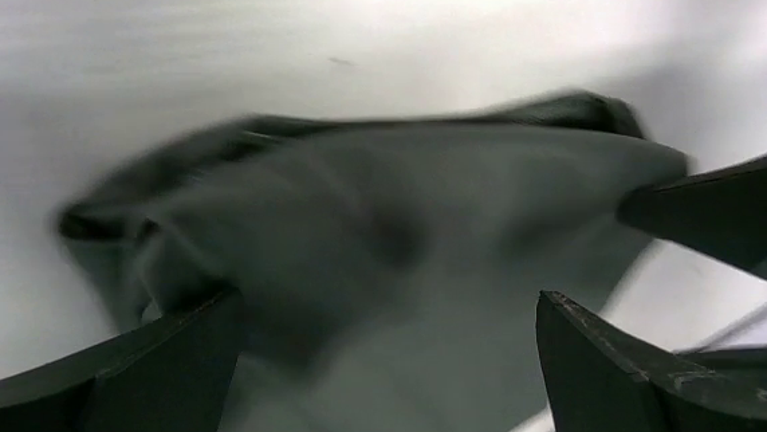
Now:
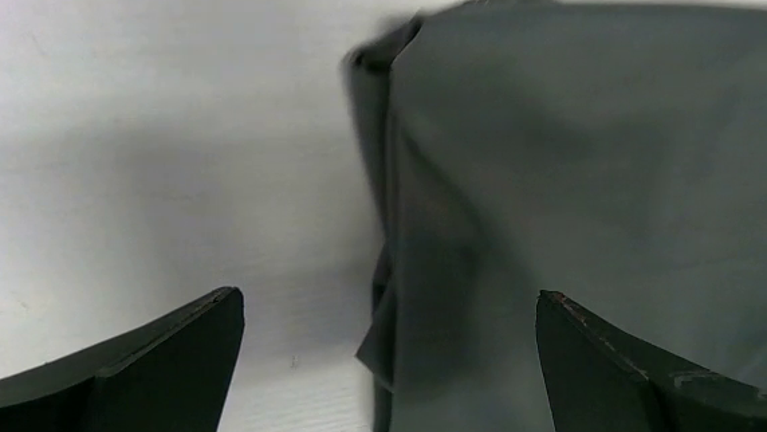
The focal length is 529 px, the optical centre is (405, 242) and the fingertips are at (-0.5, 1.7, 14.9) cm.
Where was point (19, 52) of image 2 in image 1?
out of view
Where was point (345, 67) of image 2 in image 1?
[54, 226]
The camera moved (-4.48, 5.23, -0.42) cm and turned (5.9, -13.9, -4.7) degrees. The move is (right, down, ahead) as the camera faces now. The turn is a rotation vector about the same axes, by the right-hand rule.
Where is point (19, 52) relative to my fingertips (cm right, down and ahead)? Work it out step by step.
Match in image 1: out of view, so can't triangulate
Depth ≈ 13.8 cm
Right of the camera = (x − centre x) × depth ÷ focal length = (19 − 405) × 13.8 ÷ 529 = -10.1 cm
Down from the camera = (y − centre y) × depth ÷ focal length = (52 − 242) × 13.8 ÷ 529 = -5.0 cm
Offset = (right, down, depth) − fingertips = (-10.1, -5.0, 13.8) − (-0.5, 1.7, 14.9) = (-9.6, -6.7, -1.1) cm
Would closing now pinch that exact spot? no
